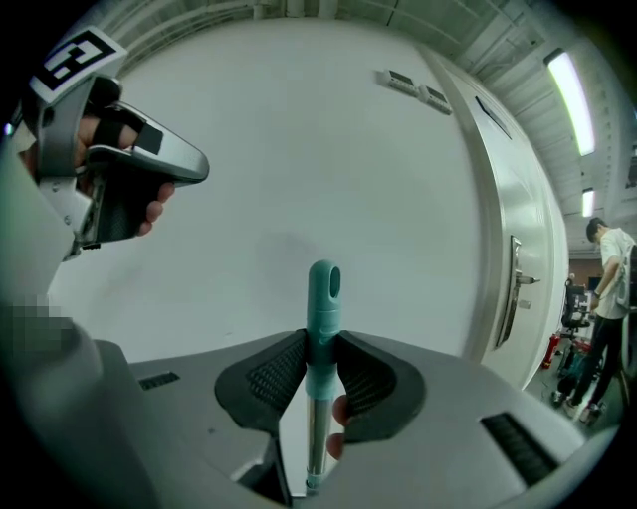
The white wall at x=299, y=149 has a depth from the camera of 200 millimetres.
The spot at x=242, y=129 has a depth from the camera of 191 millimetres.
The spot at x=435, y=196 is more remote from the camera than the spot at x=235, y=339 by 51 millimetres.
Of the pair the spot at x=333, y=362 and the spot at x=444, y=326, the one farther out is the spot at x=444, y=326.
